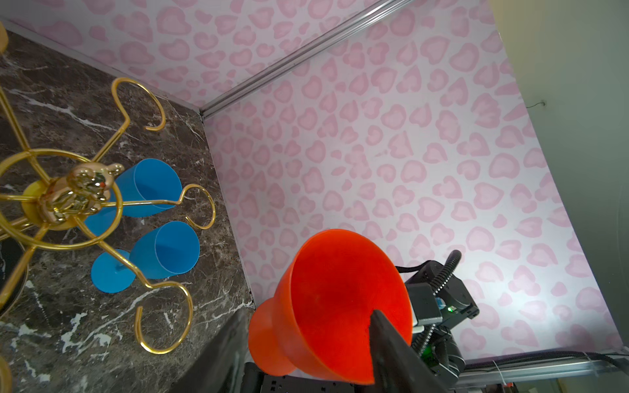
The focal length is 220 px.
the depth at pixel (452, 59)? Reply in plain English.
In camera coordinates, pixel (452, 59) has a depth of 629 mm.
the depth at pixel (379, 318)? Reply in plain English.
In camera coordinates, pixel (379, 318) has a depth of 87 mm.
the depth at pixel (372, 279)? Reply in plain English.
In camera coordinates, pixel (372, 279) has a depth of 165 mm.
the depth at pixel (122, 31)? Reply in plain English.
In camera coordinates, pixel (122, 31) has a depth of 483 mm.
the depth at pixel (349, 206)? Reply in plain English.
In camera coordinates, pixel (349, 206) has a depth of 735 mm.
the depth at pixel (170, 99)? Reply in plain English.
In camera coordinates, pixel (170, 99) has a depth of 692 mm.
